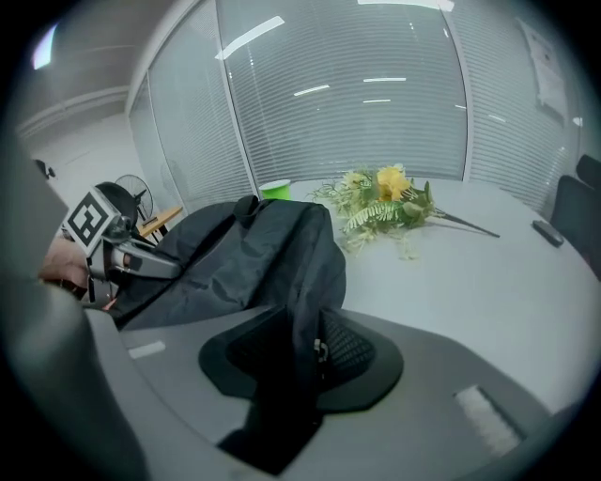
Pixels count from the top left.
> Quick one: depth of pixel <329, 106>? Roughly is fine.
About 45 centimeters.
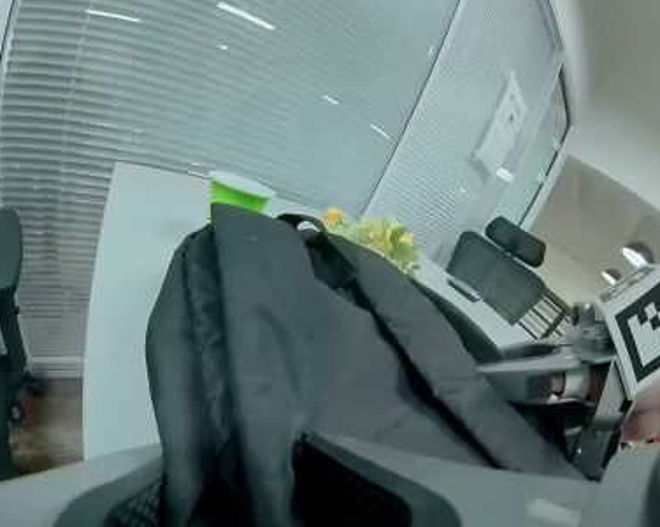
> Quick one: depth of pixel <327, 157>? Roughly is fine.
About 79 centimeters.
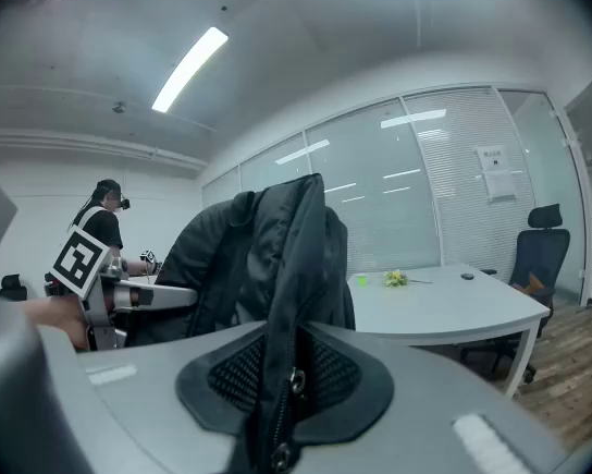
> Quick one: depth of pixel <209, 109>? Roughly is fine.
About 210 centimeters.
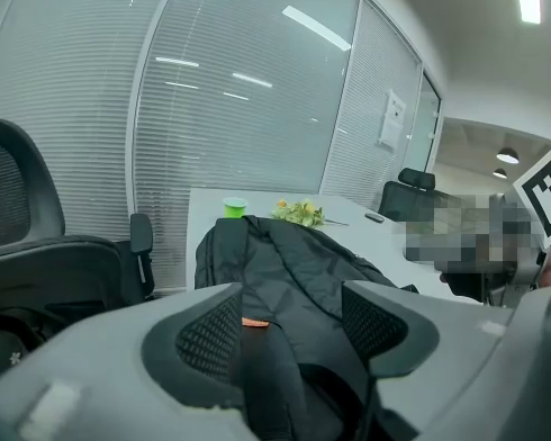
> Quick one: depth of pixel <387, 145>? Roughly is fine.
About 122 centimeters.
